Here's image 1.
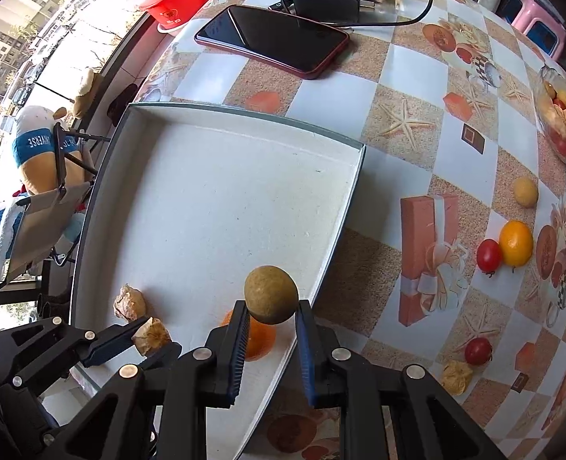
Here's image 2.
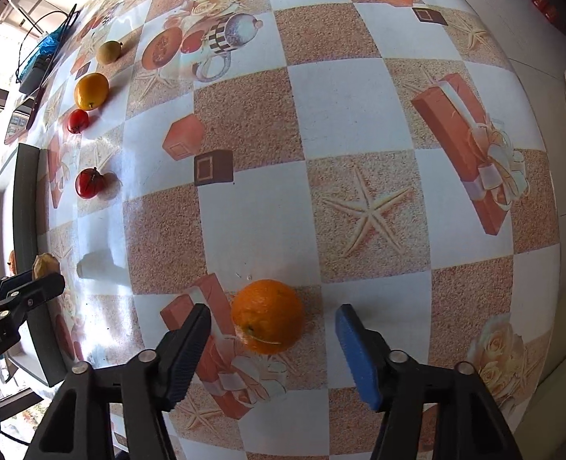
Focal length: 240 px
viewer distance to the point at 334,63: 14.3 cm
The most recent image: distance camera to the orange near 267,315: 11.6 cm
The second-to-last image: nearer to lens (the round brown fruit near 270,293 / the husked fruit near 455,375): the round brown fruit
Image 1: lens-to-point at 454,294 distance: 14.3 cm
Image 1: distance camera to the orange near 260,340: 13.7 cm
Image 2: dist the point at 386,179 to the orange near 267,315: 10.5 cm
